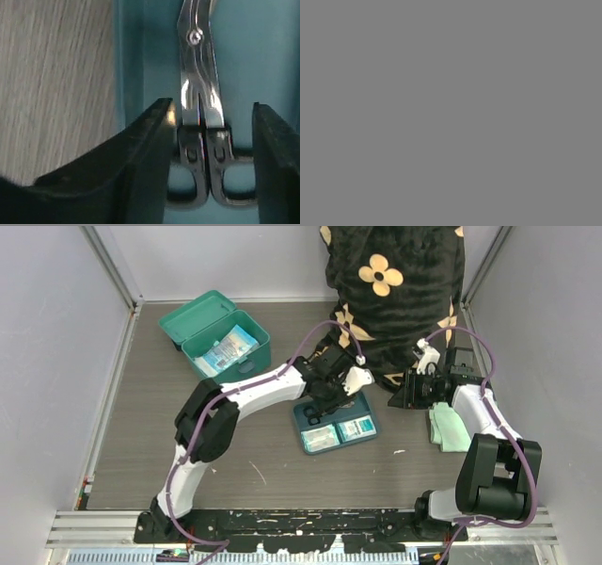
how far is it the surface at (x=203, y=72) to the surface at (x=277, y=143)
(A) 28.0 centimeters (B) 14.8 centimeters (C) 7.9 centimeters
C
How far from the surface at (x=147, y=42) is the surface at (x=124, y=213)?
(A) 10.7 centimeters (B) 48.9 centimeters (C) 5.0 centimeters (D) 22.9 centimeters
A
What's the camera depth reading for the surface at (x=124, y=213)?
(A) 7.7 centimeters (B) 15.9 centimeters
A
